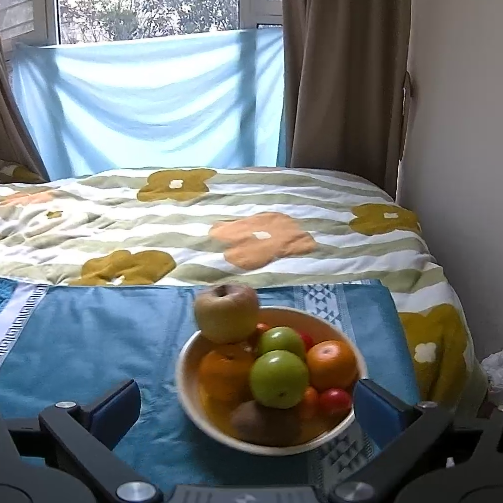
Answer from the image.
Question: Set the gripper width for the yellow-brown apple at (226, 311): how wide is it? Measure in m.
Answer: around 0.070 m

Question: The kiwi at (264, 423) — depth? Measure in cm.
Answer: around 32.9 cm

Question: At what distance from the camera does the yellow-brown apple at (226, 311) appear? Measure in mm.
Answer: around 385 mm

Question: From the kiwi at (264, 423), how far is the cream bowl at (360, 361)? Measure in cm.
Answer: around 13.5 cm

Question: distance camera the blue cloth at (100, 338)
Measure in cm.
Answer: around 47.2 cm

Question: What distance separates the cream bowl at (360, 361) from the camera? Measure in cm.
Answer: around 39.3 cm

